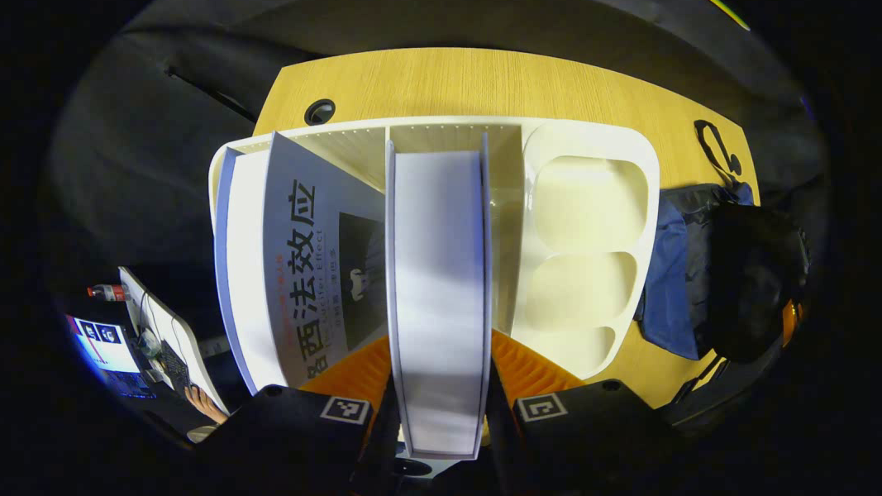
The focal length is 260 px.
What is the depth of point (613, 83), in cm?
32.4
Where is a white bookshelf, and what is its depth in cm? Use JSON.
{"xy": [588, 194], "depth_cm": 13.8}
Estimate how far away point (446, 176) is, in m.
0.101
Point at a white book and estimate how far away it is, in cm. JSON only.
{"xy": [439, 269], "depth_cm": 9.8}
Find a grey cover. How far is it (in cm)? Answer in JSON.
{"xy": [307, 269], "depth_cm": 11.4}
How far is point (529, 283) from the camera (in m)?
0.144
